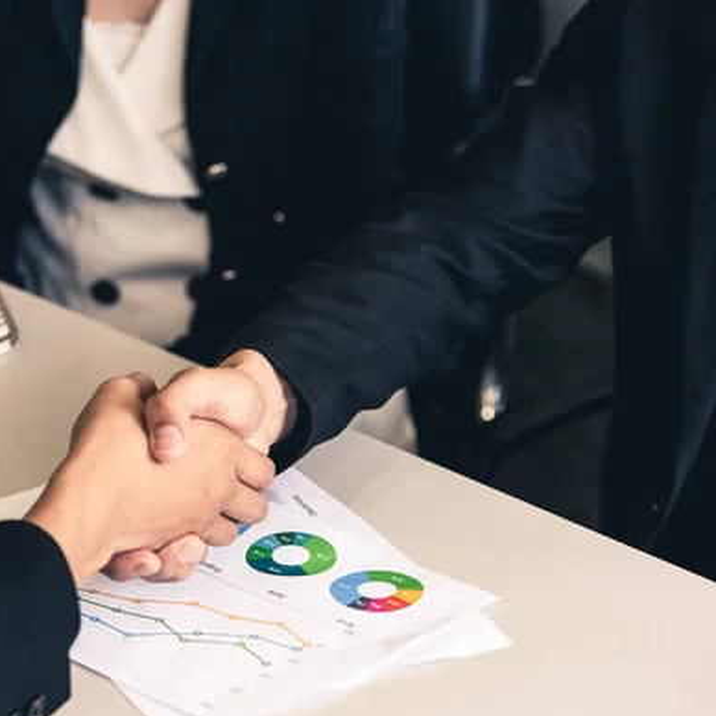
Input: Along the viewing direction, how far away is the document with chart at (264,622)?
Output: Roughly 1.18 meters
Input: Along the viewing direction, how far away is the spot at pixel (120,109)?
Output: Roughly 1.69 meters
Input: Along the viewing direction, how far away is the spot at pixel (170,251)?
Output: Roughly 1.71 meters
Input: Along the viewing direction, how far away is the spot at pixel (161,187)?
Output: Roughly 1.69 meters
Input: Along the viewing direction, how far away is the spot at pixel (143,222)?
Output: Roughly 1.72 meters
